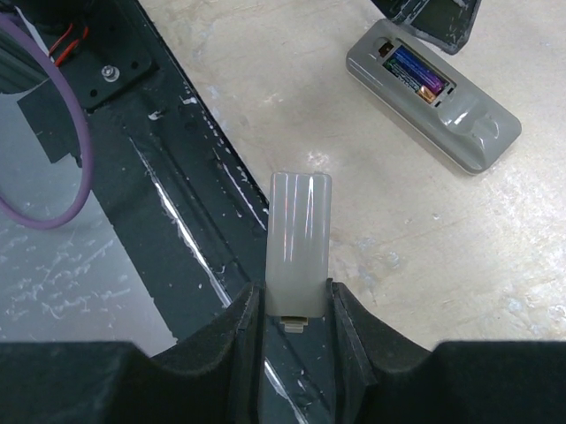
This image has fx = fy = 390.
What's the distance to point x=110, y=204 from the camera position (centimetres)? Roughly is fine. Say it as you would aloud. Thirty-one centimetres.
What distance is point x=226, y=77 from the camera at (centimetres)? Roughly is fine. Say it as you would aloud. Thirty-one centimetres.
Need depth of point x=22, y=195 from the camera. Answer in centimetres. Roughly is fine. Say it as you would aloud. Thirty-two centimetres.
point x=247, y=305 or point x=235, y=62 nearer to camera Point x=247, y=305.
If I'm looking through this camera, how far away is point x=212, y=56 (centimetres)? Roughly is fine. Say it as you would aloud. Thirty-two centimetres.
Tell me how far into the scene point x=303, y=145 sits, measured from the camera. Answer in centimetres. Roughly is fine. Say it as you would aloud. Thirty centimetres.
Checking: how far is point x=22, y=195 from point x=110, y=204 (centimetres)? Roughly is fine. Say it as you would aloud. Eight centimetres.
